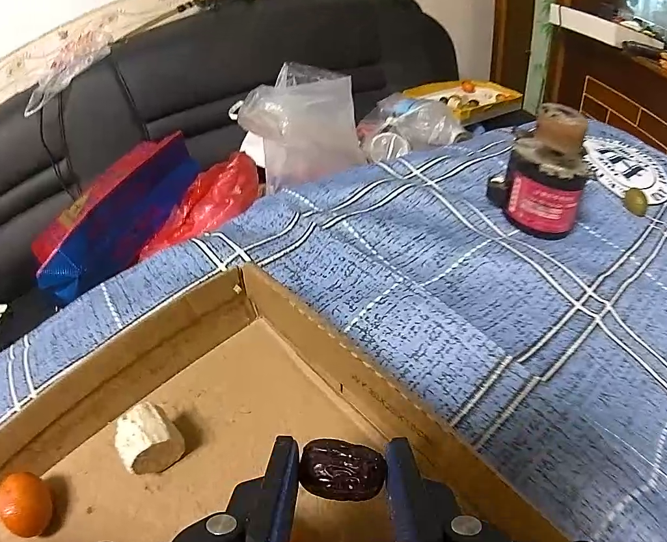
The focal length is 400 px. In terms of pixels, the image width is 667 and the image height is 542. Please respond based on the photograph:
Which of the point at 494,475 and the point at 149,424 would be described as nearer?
the point at 494,475

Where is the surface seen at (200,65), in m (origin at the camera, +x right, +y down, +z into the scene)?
(-0.310, -0.506, 0.834)

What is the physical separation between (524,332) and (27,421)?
25.9 cm

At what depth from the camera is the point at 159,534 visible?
12.9 cm

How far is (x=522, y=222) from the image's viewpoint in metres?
0.253

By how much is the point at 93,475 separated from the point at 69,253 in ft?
1.585

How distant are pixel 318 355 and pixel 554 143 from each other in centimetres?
19.1

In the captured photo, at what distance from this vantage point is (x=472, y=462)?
0.114 meters

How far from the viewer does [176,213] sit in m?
0.606

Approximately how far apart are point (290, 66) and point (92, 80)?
0.480m

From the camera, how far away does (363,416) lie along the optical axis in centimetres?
16.3

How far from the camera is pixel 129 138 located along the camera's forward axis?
32.25 inches

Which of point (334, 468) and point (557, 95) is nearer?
point (334, 468)

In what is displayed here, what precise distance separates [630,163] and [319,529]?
0.424m

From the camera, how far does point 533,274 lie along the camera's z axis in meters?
0.221

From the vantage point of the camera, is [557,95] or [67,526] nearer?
[67,526]

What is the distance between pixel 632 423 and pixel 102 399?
0.267 m

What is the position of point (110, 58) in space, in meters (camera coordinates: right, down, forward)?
(-0.523, -0.540, 0.759)

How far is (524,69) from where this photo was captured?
1121mm

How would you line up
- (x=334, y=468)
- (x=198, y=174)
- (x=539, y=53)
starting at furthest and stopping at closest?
(x=539, y=53) > (x=198, y=174) > (x=334, y=468)

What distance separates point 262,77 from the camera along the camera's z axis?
35.12 inches

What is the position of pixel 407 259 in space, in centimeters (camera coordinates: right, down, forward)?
(4.4, -0.7, 23.6)

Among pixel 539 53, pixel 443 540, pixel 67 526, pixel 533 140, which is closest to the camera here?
pixel 443 540
